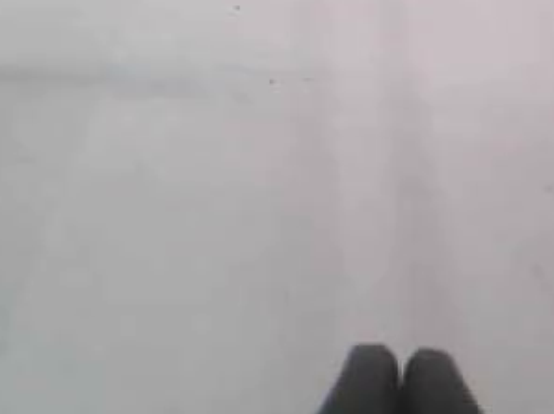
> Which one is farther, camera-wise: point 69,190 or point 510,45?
point 510,45
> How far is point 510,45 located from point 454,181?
0.158 meters
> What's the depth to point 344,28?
0.543 meters
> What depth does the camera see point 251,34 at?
0.527 meters
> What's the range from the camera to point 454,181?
0.426 meters
